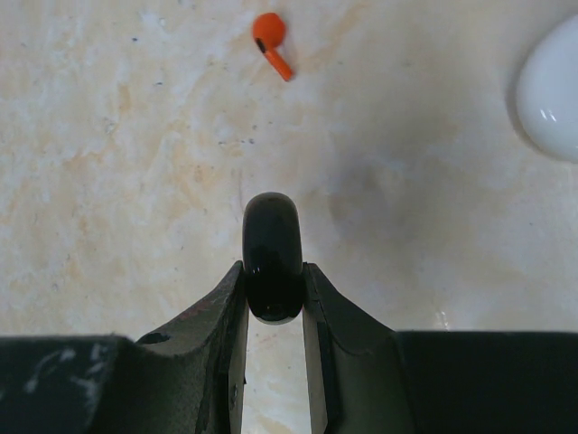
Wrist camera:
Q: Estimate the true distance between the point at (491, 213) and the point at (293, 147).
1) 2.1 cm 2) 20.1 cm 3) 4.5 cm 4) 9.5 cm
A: 4
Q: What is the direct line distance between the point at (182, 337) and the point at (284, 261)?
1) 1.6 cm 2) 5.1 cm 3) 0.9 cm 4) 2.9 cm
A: 2
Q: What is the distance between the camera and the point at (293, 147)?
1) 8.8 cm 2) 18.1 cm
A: 2
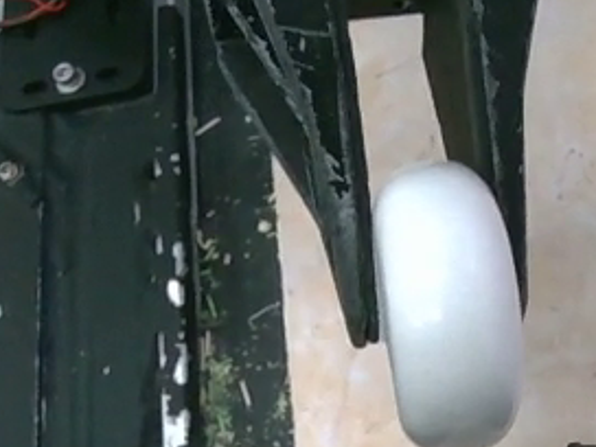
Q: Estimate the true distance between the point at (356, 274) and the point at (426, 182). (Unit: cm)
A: 2.2 cm.
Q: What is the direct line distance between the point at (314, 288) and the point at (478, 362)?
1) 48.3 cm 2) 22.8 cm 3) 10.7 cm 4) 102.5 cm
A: 2
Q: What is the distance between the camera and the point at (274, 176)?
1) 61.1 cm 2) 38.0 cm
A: 2
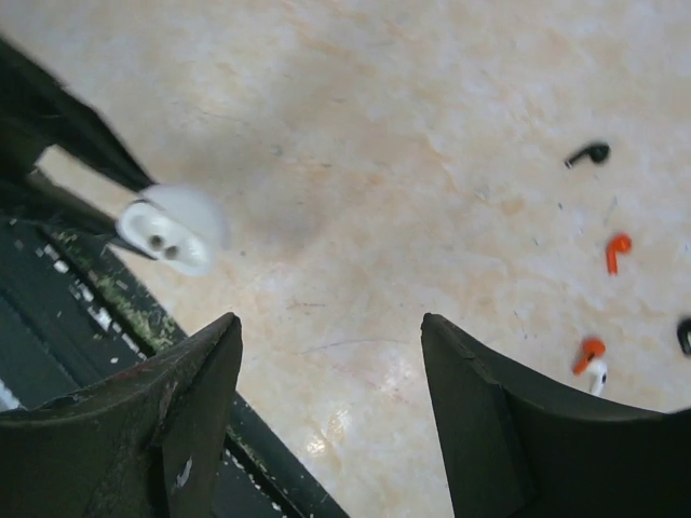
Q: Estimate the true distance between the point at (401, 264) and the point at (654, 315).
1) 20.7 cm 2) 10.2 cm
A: 1
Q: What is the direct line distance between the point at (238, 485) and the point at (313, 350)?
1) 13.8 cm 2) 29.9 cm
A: 1
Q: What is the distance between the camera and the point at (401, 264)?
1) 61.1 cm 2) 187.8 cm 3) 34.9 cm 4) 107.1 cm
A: 3
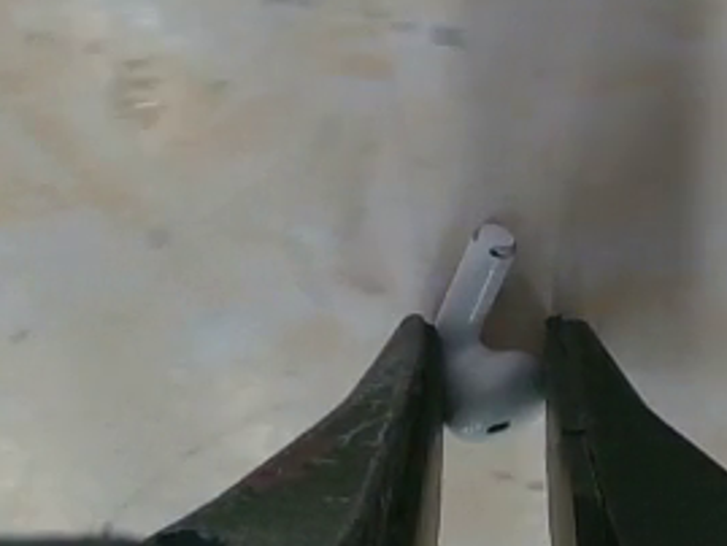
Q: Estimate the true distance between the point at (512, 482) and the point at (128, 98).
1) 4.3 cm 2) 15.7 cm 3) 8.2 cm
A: 3
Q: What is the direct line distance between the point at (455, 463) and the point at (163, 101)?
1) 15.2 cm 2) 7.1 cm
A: 2
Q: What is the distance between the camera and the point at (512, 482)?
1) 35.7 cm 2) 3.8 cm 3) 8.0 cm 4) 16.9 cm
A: 4
